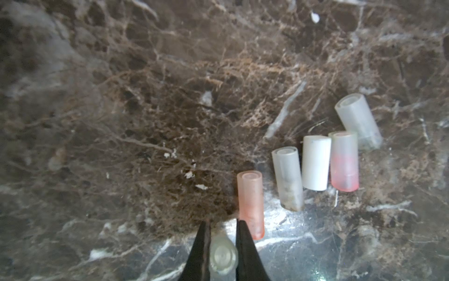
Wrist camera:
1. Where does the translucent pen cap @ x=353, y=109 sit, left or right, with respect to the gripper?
The translucent pen cap @ x=353, y=109 is positioned to the gripper's right.
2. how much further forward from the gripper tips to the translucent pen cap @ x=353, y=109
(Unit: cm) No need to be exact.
Along the tool axis, the translucent pen cap @ x=353, y=109 sits beyond the tool tip by 3 cm.
